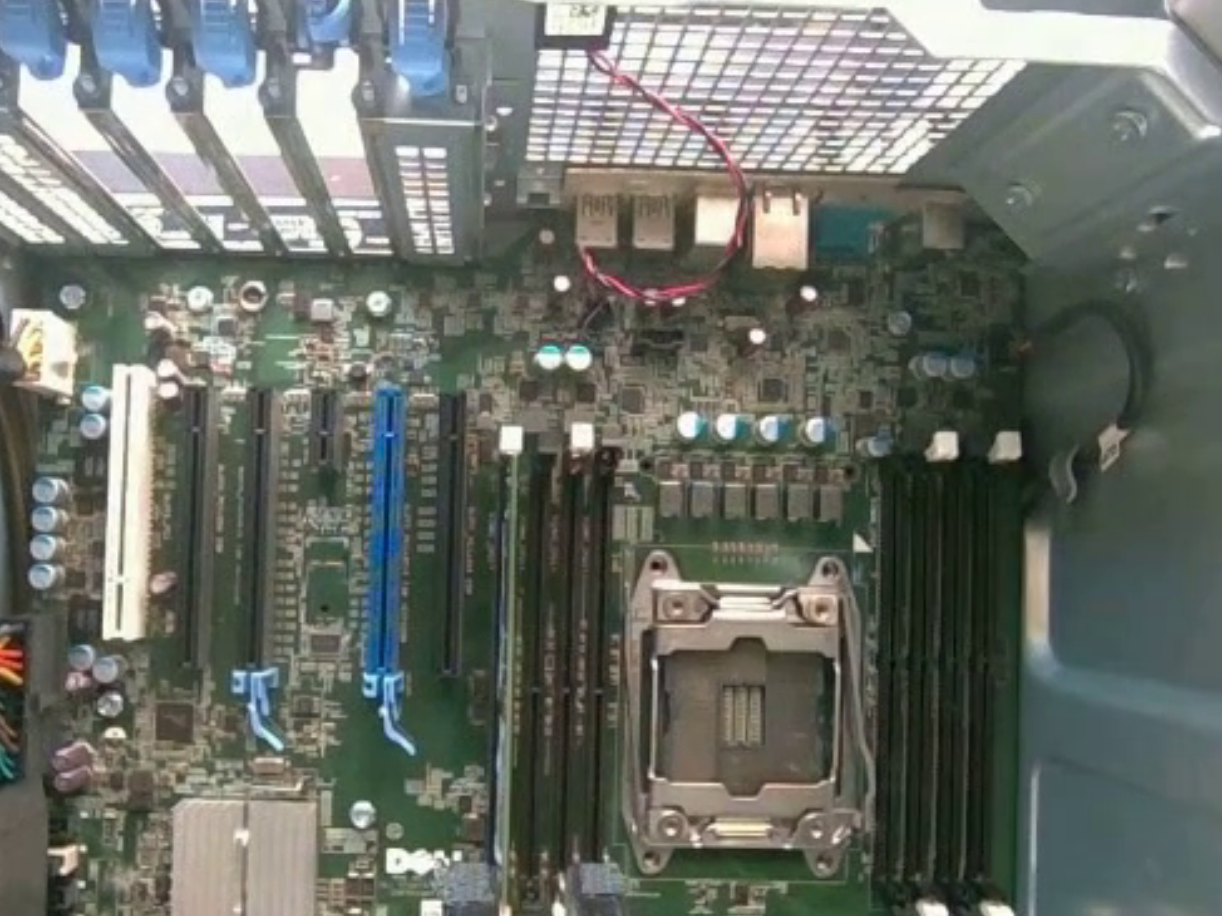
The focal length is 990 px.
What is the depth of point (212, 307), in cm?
32.6
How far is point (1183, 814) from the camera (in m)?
0.251
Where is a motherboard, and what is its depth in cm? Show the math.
Pixel: (515, 568)
Endpoints: (66, 611), (1012, 622)
Size in pixels = √((1012 − 66)² + (622 − 611)²) = 946 px
True size ≈ 30.9 cm
Depth = focal length × true size / size in pixels = 990 × 30.9 / 946 = 32.3 cm
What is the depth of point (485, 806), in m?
0.321
